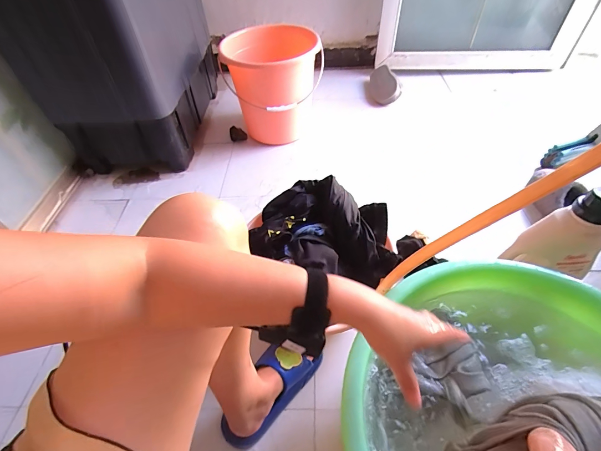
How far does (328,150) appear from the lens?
1337 millimetres

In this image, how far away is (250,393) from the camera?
1.699ft

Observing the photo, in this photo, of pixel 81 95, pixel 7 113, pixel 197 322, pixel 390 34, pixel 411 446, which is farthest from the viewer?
pixel 390 34

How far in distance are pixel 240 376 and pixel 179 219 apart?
279 millimetres

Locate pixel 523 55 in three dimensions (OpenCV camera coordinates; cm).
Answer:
(91.9, -70.3, 131.3)

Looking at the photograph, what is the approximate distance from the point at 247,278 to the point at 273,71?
2.867 feet

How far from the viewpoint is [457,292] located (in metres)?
0.570

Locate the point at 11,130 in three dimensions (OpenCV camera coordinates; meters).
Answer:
(-0.834, -0.274, 0.919)

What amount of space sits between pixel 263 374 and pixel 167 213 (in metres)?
0.379

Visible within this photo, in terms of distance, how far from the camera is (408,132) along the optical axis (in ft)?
4.421

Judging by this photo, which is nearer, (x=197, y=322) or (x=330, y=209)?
(x=197, y=322)

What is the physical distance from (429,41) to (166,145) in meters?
1.322

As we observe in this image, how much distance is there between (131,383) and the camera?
0.309 metres

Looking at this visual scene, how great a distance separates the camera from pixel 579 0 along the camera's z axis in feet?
3.781

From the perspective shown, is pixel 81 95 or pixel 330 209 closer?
pixel 330 209

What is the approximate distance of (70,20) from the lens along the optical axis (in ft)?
2.876

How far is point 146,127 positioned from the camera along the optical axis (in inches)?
38.79

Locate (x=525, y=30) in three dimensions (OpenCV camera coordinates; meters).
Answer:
(0.928, -0.804, 1.314)

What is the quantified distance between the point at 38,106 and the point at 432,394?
1296 millimetres

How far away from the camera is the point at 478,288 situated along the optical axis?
0.565m

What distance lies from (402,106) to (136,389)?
4.434ft

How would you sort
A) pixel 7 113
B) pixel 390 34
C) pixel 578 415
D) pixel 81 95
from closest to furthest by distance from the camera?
pixel 578 415, pixel 7 113, pixel 81 95, pixel 390 34

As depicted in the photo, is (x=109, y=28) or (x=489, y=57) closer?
(x=109, y=28)
